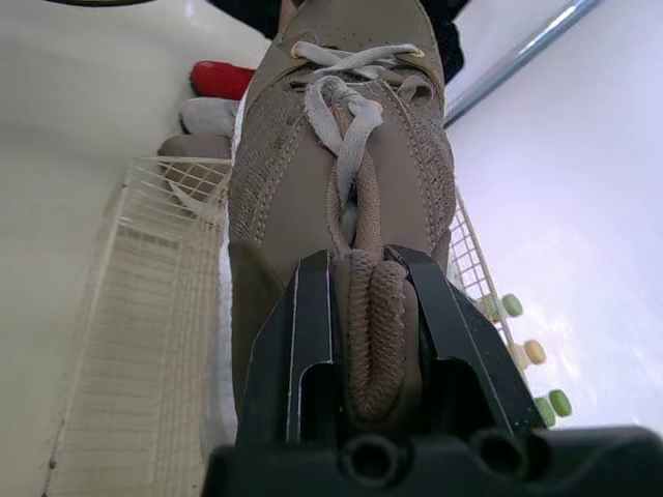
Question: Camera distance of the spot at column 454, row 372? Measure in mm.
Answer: Somewhere near 61 millimeters.

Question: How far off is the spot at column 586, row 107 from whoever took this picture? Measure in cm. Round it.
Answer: That's 84 centimeters.

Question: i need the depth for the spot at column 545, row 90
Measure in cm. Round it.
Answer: Approximately 92 centimeters.

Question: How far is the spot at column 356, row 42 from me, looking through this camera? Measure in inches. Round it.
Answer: It's about 7 inches away.

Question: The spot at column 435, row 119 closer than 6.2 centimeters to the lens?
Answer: no

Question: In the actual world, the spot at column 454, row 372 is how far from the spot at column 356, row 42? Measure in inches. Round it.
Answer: Roughly 6 inches in a straight line.

